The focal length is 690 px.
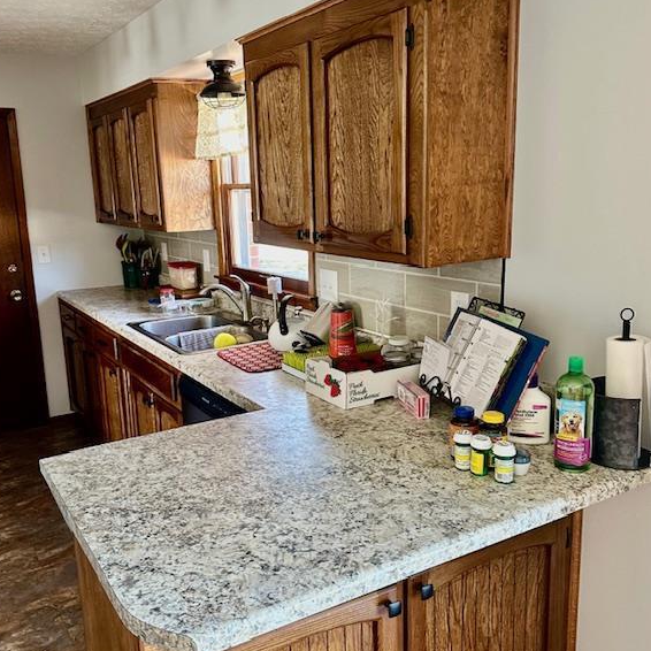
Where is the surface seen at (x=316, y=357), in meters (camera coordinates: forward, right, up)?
(2.23, -0.03, -0.10)

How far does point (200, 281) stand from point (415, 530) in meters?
2.87

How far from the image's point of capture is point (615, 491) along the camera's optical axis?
148cm

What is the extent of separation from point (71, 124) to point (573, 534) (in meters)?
3.94

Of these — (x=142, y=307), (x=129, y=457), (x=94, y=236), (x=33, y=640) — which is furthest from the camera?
(x=94, y=236)

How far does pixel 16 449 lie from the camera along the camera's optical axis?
4.22 meters

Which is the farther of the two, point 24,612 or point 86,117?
point 86,117

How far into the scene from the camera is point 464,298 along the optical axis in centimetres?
210

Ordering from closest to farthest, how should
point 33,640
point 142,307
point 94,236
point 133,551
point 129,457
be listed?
point 133,551, point 129,457, point 33,640, point 142,307, point 94,236

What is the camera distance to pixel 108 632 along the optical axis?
1454 millimetres

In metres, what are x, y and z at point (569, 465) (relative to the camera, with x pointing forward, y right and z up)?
(1.53, 0.54, -0.31)

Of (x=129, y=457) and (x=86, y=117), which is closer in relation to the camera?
(x=129, y=457)

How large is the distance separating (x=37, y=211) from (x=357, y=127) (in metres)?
3.12

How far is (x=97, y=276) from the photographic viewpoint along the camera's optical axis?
4.60m

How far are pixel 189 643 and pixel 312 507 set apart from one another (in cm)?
42

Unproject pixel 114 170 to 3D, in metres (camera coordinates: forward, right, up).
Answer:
(4.04, -1.25, 0.91)

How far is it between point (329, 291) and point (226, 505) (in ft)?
4.79

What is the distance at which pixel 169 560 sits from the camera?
3.99ft

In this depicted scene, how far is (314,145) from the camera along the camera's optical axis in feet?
6.99

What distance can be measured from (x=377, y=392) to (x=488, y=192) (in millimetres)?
641

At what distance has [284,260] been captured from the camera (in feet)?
10.6

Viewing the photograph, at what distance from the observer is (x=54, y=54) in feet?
13.9

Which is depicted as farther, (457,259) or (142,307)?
(142,307)
